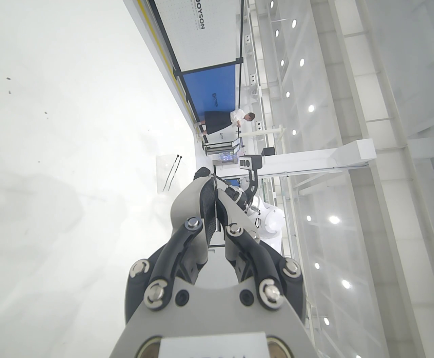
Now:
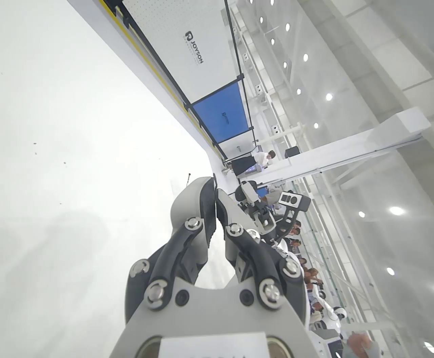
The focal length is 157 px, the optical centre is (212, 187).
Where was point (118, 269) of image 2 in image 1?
[91, 248]
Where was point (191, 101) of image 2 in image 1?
[182, 69]
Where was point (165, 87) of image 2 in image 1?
[157, 44]
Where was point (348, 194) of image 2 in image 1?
[303, 199]
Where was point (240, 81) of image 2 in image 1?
[238, 65]
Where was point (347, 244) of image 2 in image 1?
[291, 240]
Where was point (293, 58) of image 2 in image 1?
[291, 59]
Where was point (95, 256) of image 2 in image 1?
[68, 233]
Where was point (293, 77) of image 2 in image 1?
[286, 78]
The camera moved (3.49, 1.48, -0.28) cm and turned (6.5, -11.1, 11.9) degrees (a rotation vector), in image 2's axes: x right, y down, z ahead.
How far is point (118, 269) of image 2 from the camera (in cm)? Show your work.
In image 1: (91, 248)
Lens distortion: small
Without the rotation = (91, 248) rotated by (-6.5, 11.1, -11.9) degrees = (144, 281)
Disparity in x = 144 - 118 = 26 px
Pixels from centre = 144 - 212 = -68 px
Depth = (focal length · move right - pixels from centre · move ahead) / disparity = (157 · 3.49 - (-68) · (-0.28)) / 26 = (547.93 - 19.04) / 26 = 528.89 / 26 = 20.3 cm
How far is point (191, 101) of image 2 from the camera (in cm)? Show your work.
In image 1: (182, 69)
Lens distortion: small
Without the rotation = (182, 69) rotated by (-6.5, 11.1, -11.9) degrees = (194, 102)
Disparity in x = 194 - 191 = 3 px, too small to triangulate
Estimated depth ≈ 232.0 cm
